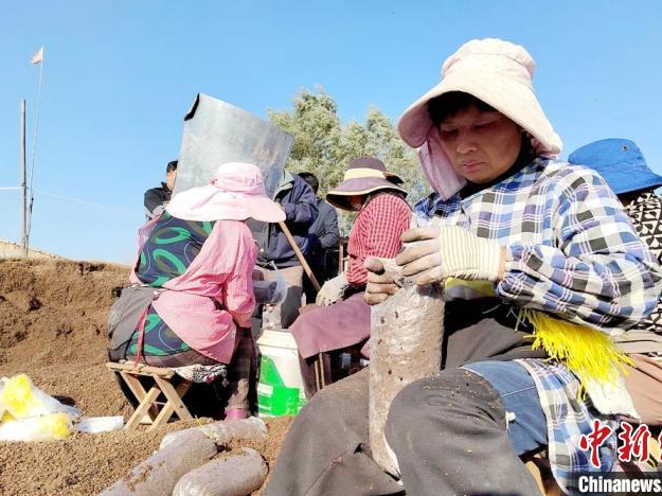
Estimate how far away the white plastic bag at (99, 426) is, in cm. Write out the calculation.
Endpoints: (74, 427), (124, 423)
True size ≈ 33.1 cm
Size in the image = √((124 − 74)² + (427 − 423)²) = 50 px
Focal length ≈ 530 px
Distance = focal length × true size / size in the image = 530 × 33.1 / 50 = 350.9 cm
